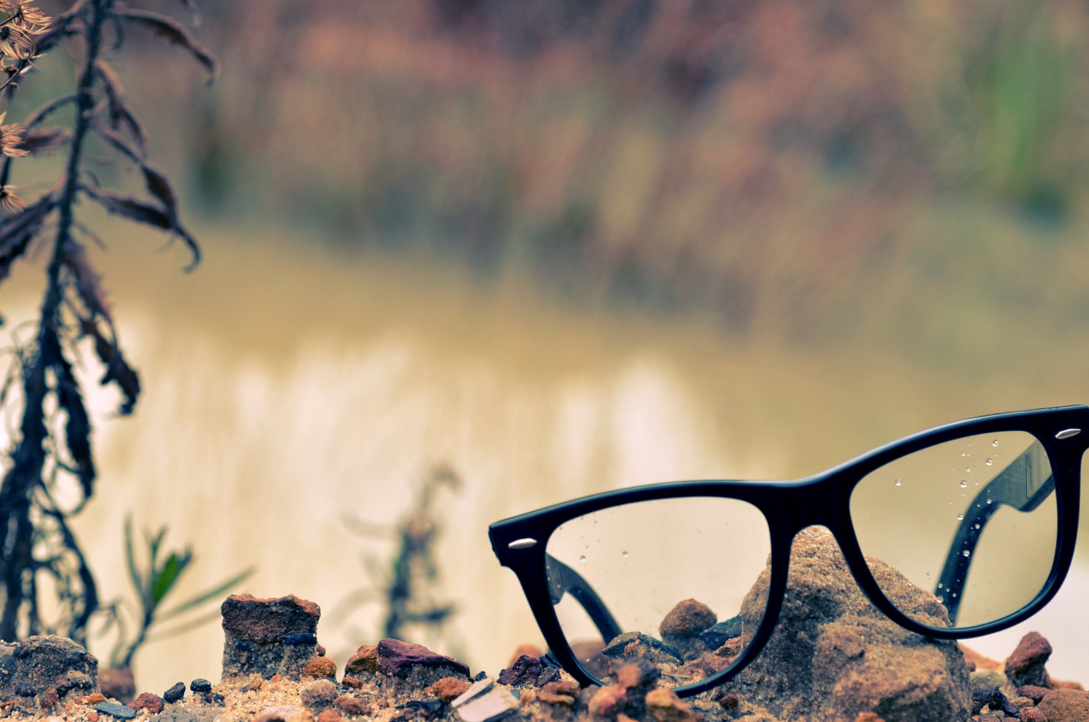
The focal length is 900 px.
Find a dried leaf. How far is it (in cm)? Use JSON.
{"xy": [75, 423], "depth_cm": 24.2}
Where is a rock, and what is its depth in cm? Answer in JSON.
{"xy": [268, 635], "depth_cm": 18.5}
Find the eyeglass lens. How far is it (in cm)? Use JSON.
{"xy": [661, 584], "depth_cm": 20.0}
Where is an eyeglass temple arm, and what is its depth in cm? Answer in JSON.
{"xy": [980, 512], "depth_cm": 20.9}
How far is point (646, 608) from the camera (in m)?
0.200
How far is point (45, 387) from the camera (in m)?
0.236
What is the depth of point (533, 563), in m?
0.186
